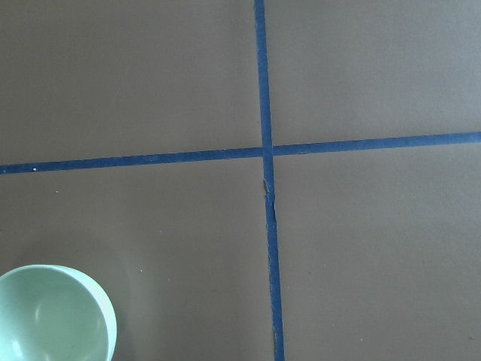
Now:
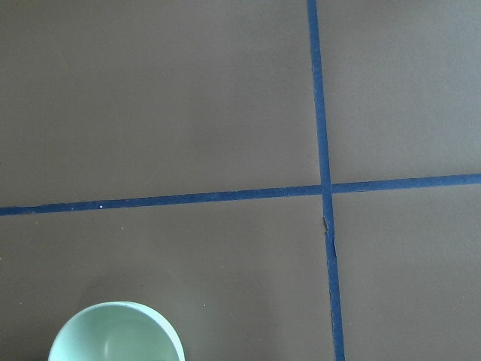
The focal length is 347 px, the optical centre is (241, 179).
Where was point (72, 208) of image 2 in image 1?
[4, 171]
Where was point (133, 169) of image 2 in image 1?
[68, 130]
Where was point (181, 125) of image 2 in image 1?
[118, 83]
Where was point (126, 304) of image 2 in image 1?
[53, 267]
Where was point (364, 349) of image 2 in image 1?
[301, 313]
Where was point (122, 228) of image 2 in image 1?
[57, 191]
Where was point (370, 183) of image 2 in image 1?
[312, 145]
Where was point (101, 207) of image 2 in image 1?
[34, 169]
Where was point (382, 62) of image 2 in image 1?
[327, 20]
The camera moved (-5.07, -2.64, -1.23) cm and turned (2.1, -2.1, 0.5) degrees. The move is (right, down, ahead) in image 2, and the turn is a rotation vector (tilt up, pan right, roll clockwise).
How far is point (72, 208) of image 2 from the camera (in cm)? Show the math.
Same point in image 1: (4, 171)
Lens distortion: small
Corrected for the turn = (4, 171) rotated by (-2.1, 2.1, -0.5) degrees = (22, 186)
Parallax in x = 22 - 72 = -50 px
Pixels from centre = 22 - 241 = -219 px
Depth = (focal length × move right - pixels from centre × move ahead) / parallax = (347 × (-5.07) - (-219) × (-1.23)) / (-50) = (-1759.29 - 269.37) / (-50) = -2028.66 / (-50) = 40.6 cm
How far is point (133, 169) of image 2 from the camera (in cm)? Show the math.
Same point in image 1: (68, 130)
Lens distortion: small
Corrected for the turn = (68, 130) rotated by (-2.1, 2.1, -0.5) degrees = (84, 145)
Parallax in x = 84 - 133 = -49 px
Pixels from centre = 84 - 241 = -157 px
Depth = (focal length × move right - pixels from centre × move ahead) / parallax = (347 × (-5.07) - (-157) × (-1.23)) / (-49) = (-1759.29 - 193.11) / (-49) = -1952.4 / (-49) = 39.8 cm
